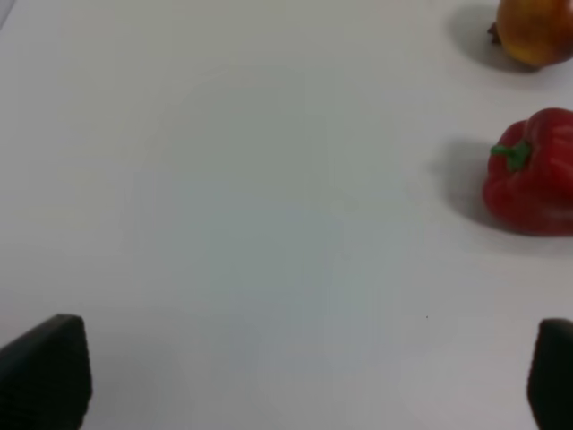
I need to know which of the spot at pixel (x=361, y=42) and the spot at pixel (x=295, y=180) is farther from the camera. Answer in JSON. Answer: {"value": "spot at pixel (x=361, y=42)"}
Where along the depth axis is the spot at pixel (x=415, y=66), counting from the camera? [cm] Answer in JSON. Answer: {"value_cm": 42.0}
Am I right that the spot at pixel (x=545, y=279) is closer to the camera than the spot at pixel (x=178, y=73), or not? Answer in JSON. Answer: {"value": true}
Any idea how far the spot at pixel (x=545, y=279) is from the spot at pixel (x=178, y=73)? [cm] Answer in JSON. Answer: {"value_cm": 28.9}
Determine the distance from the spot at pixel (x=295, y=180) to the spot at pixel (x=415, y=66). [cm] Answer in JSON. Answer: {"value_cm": 14.2}
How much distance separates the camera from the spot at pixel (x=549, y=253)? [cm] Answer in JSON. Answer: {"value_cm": 35.2}
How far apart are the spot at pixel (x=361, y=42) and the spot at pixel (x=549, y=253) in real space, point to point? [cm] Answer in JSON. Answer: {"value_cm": 21.0}
